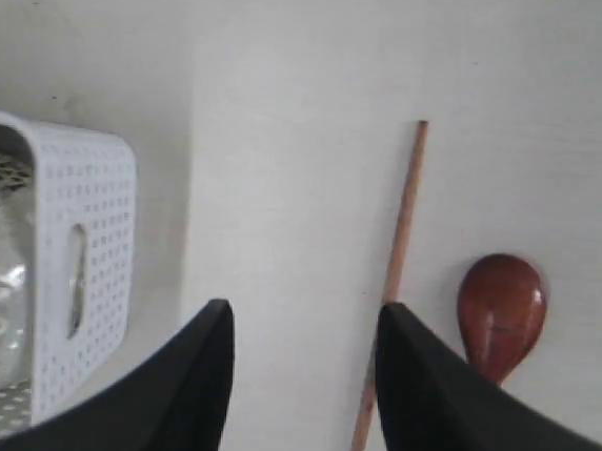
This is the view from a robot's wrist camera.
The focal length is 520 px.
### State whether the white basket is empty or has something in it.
Has something in it

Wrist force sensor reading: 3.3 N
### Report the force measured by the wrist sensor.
The wrist sensor measures a force of 3.3 N.

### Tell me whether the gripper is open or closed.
The gripper is open.

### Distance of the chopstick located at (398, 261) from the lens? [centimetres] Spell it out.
twenty-six centimetres

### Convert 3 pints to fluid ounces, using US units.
48 fluid ounces

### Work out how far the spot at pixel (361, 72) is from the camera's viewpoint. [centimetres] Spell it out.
twenty-five centimetres

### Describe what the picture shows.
Two dark gripper fingers reach over a pale surface with a thin brown stick and a brown spoon on the right and a white basket holding shiny items on the left.

